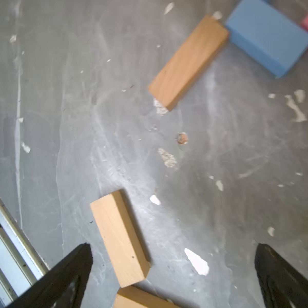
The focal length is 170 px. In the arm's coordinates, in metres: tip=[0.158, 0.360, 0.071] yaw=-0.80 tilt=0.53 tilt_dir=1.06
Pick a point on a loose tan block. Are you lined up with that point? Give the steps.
Loose tan block: pixel (121, 239)
Where the gripper would land: (182, 218)
Gap right in the picture ≈ -0.051 m
Gap up in the picture ≈ -0.015 m
Picture right, in the arm's axes = (cos(yaw), sin(yaw)) = (cos(-0.80), sin(-0.80)) = (0.697, -0.717)
Picture up, in the arm's axes = (-sin(yaw), cos(yaw)) = (0.717, 0.697)
Move = gap right × picture right + gap up × picture up = -0.051 × (0.697, -0.717) + (-0.015) × (0.717, 0.697) = (-0.046, 0.026) m
Target = tip + move = (0.158, 0.360) + (-0.046, 0.026) = (0.112, 0.386) m
Length of the move = √((-0.046)² + 0.026²) = 0.053 m
Lined up (within 0.02 m)? 0.053 ≥ 0.02, so no
